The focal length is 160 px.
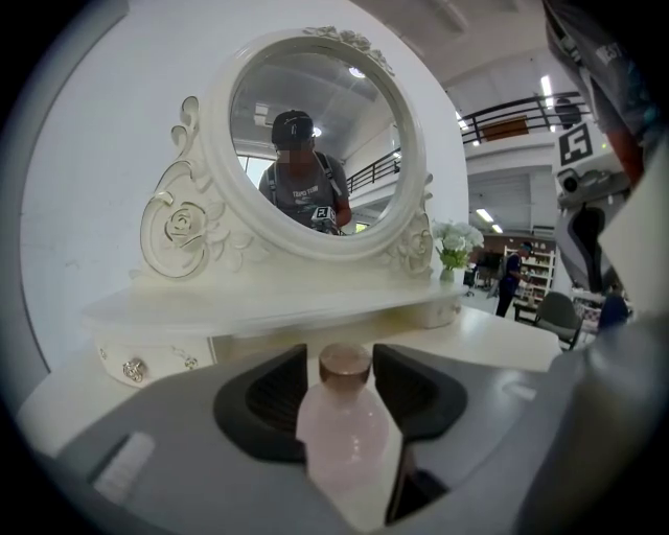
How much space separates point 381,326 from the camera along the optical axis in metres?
0.332

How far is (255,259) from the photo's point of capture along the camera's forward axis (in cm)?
24.3

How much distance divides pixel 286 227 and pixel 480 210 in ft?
16.923

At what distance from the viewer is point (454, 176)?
59.5cm

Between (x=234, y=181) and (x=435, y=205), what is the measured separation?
23.13 inches

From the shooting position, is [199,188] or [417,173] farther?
[417,173]

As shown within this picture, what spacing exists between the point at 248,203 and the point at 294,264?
0.127m

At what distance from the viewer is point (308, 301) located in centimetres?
21.8

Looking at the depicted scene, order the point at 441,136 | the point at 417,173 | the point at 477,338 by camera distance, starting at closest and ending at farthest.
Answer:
the point at 477,338
the point at 417,173
the point at 441,136

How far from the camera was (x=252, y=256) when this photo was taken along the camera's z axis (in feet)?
0.789

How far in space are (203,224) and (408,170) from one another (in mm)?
504

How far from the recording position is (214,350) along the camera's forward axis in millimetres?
133

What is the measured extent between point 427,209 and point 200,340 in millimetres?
598

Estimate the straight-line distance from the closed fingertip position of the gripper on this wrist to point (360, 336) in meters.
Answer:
0.200

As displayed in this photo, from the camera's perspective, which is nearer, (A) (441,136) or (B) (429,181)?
(B) (429,181)

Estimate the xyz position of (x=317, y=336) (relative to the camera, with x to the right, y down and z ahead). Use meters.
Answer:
(-0.037, 0.131, 0.275)

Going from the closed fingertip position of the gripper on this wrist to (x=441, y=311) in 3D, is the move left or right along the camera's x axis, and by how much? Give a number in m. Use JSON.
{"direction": "right", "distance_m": 0.235}

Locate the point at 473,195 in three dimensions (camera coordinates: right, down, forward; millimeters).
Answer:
(3203, -1673, 2858)

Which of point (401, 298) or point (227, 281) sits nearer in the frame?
point (227, 281)

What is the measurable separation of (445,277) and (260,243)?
1.785ft

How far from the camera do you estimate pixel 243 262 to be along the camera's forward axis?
0.235 m

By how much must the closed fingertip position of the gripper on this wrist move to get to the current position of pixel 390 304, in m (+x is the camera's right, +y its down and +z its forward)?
(0.075, 0.007, 0.127)

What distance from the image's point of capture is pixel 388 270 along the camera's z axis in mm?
384

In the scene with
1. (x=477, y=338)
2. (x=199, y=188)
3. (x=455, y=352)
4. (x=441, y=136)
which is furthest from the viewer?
(x=441, y=136)

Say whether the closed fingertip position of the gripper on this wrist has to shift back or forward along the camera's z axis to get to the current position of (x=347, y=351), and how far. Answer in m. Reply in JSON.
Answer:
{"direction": "back", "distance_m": 0.022}

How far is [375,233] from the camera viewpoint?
13.79 inches

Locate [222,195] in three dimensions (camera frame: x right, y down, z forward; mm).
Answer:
(-177, -109, 199)
